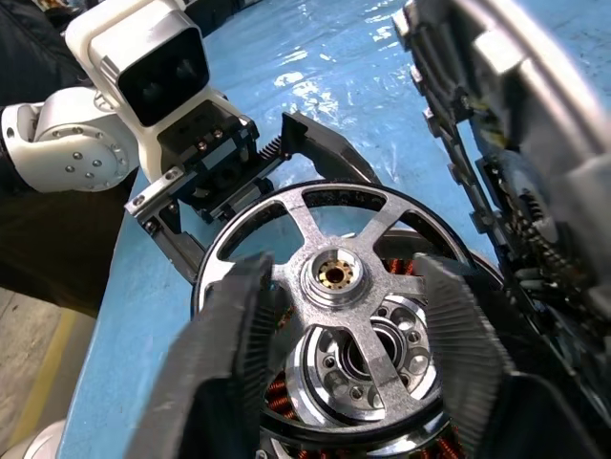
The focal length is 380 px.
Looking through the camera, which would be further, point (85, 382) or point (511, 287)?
point (85, 382)

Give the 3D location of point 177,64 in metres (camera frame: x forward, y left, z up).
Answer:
(0.158, 0.054, 0.071)

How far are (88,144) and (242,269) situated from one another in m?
0.192

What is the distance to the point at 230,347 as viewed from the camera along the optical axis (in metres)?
0.064

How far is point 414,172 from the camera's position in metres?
0.248

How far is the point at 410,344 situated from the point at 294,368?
36 mm

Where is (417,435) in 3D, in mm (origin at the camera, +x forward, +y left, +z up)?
(92, -28, -51)

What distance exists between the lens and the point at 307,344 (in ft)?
0.377

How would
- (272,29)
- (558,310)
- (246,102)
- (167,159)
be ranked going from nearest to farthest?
(558,310) < (167,159) < (246,102) < (272,29)

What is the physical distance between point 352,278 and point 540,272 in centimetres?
4.5

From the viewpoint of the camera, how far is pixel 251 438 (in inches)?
2.74

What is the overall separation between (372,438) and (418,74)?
8.8 cm

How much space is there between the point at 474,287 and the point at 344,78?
1.125 feet

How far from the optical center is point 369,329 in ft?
0.338

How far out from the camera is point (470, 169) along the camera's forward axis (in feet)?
0.325

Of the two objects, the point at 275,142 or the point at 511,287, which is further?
the point at 275,142

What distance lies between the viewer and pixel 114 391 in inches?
8.49

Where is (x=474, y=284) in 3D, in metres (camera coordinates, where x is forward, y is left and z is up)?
(0.077, -0.036, -0.011)

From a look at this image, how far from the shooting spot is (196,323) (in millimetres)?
70

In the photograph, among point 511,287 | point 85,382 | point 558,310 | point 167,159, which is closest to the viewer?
point 558,310

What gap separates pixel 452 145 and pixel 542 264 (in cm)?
3.7

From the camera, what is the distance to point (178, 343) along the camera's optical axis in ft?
0.218

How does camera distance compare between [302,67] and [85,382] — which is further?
[302,67]
